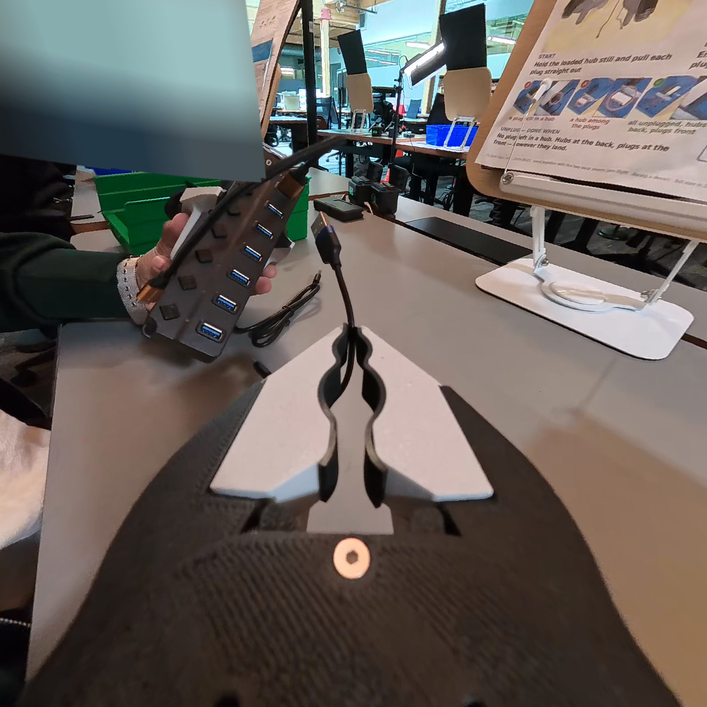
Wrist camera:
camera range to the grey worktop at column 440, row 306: 38.8 centimetres.
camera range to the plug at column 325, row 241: 13.6 centimetres.
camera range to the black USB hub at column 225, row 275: 19.9 centimetres.
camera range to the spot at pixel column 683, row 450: 22.8 centimetres.
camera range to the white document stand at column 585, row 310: 37.3 centimetres.
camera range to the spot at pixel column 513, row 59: 32.9 centimetres.
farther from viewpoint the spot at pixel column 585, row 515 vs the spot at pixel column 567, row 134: The spot at pixel column 567, row 134.
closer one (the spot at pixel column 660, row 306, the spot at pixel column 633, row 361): The spot at pixel column 633, row 361.
